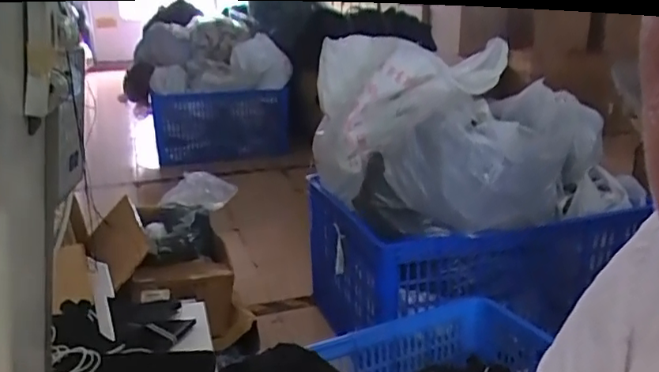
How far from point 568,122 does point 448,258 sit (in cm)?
58.7

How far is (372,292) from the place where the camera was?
1.751m

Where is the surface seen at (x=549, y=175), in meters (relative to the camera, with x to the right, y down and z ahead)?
(0.593, -0.029, 1.555)

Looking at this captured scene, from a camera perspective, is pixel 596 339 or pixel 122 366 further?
pixel 122 366

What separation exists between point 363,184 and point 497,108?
485 millimetres

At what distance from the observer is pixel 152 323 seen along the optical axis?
2.225 feet

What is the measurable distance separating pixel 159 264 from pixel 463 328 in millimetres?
898

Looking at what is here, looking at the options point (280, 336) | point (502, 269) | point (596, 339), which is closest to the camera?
point (596, 339)

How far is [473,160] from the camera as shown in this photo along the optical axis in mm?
1420

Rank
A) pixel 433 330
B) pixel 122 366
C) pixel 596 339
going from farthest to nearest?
pixel 433 330, pixel 122 366, pixel 596 339

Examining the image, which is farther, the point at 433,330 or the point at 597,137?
the point at 597,137

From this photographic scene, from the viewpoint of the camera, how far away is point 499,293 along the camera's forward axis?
5.684 feet

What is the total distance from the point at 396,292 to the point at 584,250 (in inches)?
25.91

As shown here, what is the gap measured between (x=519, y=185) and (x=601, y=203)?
39.5 cm

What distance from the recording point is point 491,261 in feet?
5.441

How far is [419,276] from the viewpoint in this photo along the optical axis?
1601 mm

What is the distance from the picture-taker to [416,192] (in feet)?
4.867

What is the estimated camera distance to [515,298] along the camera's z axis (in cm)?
176.1

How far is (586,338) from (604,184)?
5.456 feet

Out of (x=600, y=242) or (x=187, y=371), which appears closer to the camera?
(x=187, y=371)

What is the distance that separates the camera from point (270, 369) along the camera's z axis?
0.803 meters

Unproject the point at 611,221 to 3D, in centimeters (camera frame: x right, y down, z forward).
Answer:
(87.1, 10.8, 177.8)

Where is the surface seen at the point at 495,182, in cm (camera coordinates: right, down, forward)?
(42.0, -0.9, 146.4)
